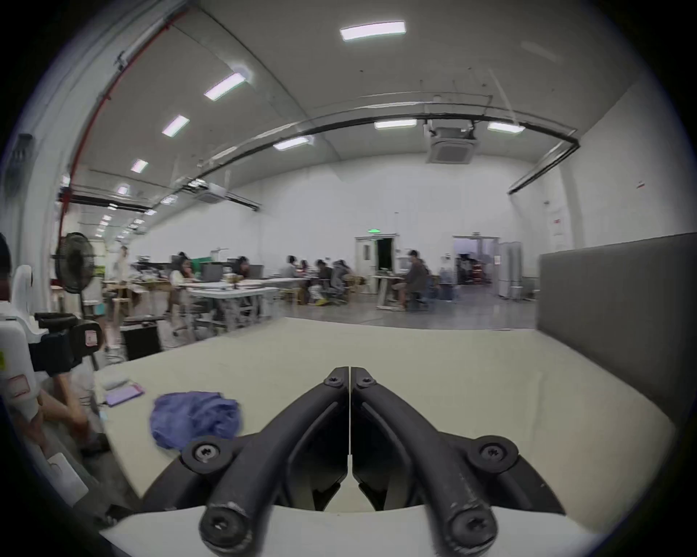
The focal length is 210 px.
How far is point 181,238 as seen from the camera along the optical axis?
842.1 cm

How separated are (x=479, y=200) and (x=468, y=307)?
161.05 inches

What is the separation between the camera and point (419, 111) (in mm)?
4139

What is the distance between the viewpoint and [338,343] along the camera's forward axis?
1.062 metres

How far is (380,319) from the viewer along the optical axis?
3.765 metres

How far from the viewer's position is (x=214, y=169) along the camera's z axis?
173.13 inches

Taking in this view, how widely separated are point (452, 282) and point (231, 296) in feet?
21.212

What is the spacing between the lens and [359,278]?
651.8 centimetres

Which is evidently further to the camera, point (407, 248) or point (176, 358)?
point (407, 248)

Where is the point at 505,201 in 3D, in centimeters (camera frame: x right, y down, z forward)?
(570.0, -278.8, 571.0)

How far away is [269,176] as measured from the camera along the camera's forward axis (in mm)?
8310

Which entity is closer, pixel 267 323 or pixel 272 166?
pixel 267 323

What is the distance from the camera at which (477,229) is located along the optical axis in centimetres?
613.5

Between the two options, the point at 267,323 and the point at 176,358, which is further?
the point at 267,323

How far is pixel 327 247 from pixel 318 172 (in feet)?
10.465

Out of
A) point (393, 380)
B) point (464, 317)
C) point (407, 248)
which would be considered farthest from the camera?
point (407, 248)

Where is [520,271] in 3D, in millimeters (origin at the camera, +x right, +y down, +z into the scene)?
(5180, -209, 4823)

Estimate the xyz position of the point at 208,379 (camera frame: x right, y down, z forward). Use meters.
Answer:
(-0.505, 0.366, 0.576)

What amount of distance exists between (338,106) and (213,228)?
859.3 cm

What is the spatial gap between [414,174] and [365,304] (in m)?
5.048

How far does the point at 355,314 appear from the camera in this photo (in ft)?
13.658

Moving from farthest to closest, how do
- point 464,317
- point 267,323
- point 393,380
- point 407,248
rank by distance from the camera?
point 407,248 > point 464,317 > point 267,323 > point 393,380

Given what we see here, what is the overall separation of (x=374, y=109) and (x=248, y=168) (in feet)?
18.776
